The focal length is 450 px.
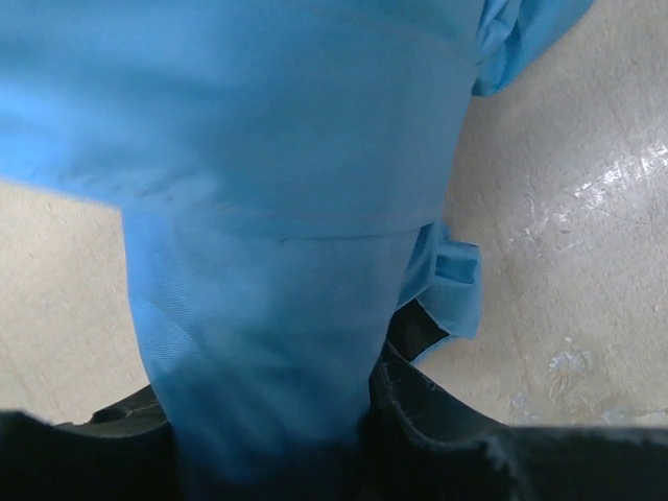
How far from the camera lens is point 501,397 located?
0.492 feet

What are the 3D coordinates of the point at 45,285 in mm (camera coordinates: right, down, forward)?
(-115, 14, 177)

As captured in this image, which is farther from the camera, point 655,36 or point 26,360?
point 26,360

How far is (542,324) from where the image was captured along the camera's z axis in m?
0.139

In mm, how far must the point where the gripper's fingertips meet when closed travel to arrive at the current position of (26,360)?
135

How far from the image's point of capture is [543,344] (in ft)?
0.464

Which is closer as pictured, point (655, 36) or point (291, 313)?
point (291, 313)

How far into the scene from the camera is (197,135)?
0.216 feet

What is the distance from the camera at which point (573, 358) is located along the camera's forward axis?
141 mm

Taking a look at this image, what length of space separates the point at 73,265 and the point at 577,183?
0.176 m

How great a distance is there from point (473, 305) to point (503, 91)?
0.061 meters

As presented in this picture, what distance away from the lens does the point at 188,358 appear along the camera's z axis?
2.91 inches

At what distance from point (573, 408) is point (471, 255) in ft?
0.213

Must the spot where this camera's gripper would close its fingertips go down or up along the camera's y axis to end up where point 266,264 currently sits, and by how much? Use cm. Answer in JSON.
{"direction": "up", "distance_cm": 2.3}

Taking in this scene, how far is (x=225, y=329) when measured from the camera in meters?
0.073

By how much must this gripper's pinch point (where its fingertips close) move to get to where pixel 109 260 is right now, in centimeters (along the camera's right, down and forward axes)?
(-7.6, -2.1, 1.9)

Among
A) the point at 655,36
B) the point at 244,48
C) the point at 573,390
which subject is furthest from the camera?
the point at 573,390

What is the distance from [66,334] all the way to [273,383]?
14.6cm

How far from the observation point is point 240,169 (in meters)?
0.068

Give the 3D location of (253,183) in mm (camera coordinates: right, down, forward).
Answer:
(-12, -10, 69)

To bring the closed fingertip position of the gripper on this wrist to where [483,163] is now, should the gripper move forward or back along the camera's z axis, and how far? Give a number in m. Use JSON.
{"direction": "back", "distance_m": 0.019}

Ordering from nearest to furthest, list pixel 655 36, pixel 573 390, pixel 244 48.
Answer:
pixel 244 48
pixel 655 36
pixel 573 390

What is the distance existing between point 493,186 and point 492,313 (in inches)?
1.59

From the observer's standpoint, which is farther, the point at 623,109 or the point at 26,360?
the point at 26,360

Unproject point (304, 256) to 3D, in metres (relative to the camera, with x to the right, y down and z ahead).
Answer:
(-0.005, 0.001, 0.073)

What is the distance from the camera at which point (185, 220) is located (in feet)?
0.226

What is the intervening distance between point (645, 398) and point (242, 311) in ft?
0.443
